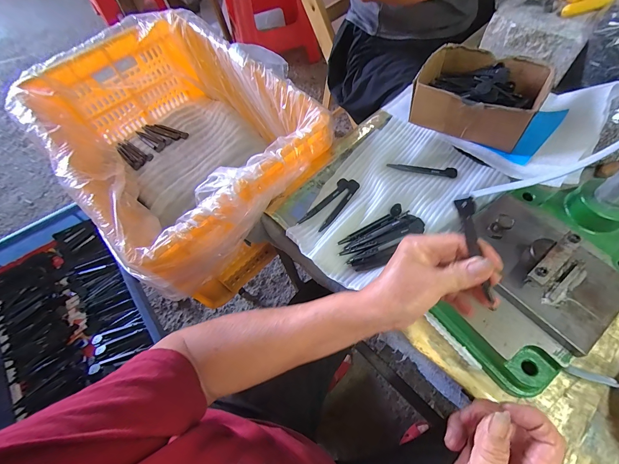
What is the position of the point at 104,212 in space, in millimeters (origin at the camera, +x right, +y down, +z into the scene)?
(-263, -25, 392)

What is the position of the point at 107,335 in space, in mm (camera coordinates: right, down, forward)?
(-356, 184, 540)

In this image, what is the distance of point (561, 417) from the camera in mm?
280

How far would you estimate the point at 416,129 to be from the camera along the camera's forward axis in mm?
453

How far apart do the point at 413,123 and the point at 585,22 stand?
280 mm

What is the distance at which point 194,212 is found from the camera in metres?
0.387

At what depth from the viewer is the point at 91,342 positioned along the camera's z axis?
53.6 centimetres

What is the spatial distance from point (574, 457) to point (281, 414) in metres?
0.335

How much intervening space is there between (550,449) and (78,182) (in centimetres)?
57.0

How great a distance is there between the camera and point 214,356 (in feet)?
0.919

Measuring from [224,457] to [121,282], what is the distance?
460 mm

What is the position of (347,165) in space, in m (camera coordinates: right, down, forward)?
(0.057, -0.098, 0.447)

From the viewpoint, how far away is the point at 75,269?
60.6 cm

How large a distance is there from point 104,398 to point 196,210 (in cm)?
22.4

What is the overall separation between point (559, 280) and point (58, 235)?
84.2 centimetres

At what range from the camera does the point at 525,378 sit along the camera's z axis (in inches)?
10.97

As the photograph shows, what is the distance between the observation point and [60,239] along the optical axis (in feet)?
2.091

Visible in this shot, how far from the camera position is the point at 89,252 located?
2.046 ft

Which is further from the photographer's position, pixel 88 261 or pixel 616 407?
pixel 88 261

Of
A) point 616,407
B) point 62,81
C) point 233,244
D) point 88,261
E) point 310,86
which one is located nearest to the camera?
point 616,407

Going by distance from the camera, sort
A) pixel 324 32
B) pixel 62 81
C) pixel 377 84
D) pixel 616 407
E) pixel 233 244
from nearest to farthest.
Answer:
1. pixel 616 407
2. pixel 233 244
3. pixel 62 81
4. pixel 377 84
5. pixel 324 32

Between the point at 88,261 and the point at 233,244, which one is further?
the point at 88,261

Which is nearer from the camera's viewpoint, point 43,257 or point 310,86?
point 43,257
